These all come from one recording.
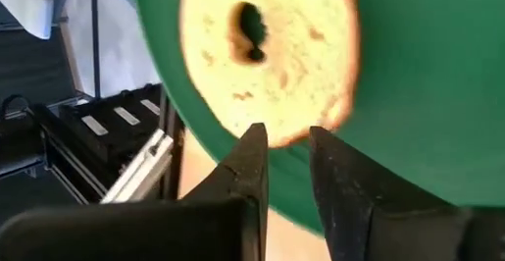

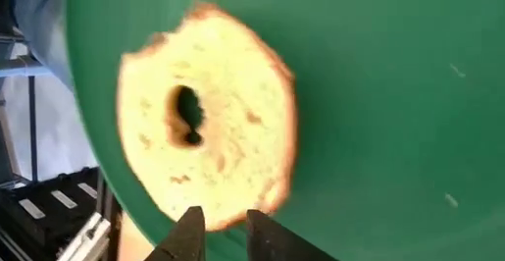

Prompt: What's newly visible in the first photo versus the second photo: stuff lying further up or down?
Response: down

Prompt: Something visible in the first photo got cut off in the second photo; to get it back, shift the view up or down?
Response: down

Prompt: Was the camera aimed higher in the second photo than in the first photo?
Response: yes

